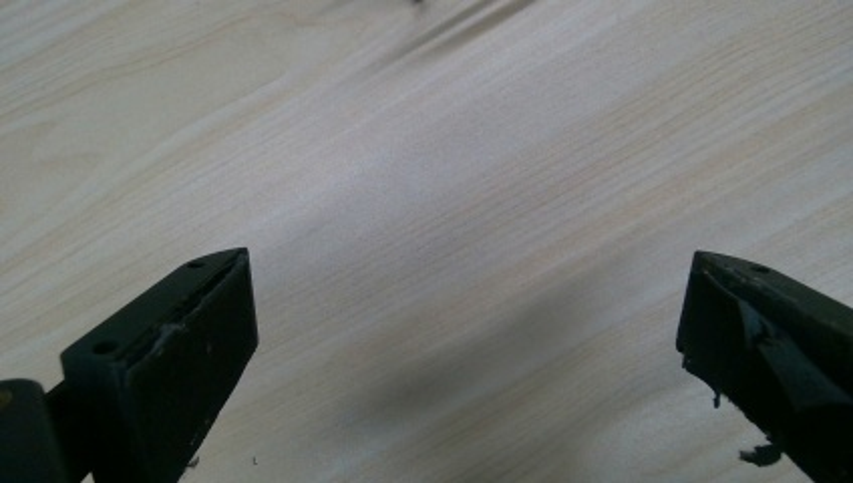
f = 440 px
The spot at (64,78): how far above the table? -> 0 mm
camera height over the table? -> 136 mm
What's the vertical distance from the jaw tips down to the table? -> 22 mm
